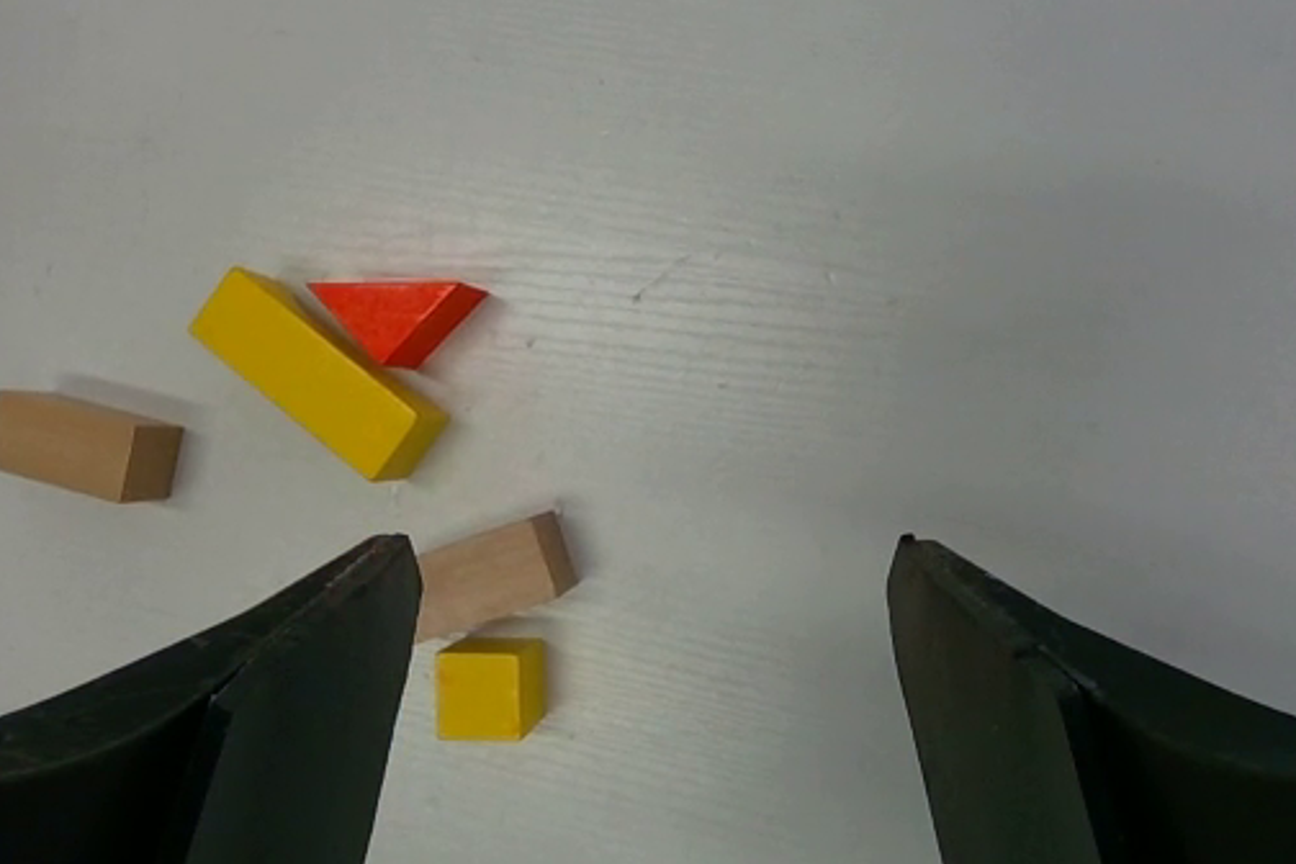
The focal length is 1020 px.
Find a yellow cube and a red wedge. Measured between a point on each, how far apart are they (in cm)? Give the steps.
Yellow cube: at (489, 687), depth ~ 28.5 cm
Red wedge: at (399, 315), depth ~ 28.9 cm
Offset across the image ~ 10.8 cm
Depth offset = 28.9 - 28.5 = 0.4 cm
Straight-line distance = sqrt(offset across the image**2 + depth offset**2) = sqrt(10.8**2 + 0.4**2) = 10.8 cm
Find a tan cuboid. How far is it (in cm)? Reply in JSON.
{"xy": [497, 572], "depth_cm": 28.5}
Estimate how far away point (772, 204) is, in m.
0.298
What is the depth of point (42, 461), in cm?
30.9
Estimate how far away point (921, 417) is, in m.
0.290
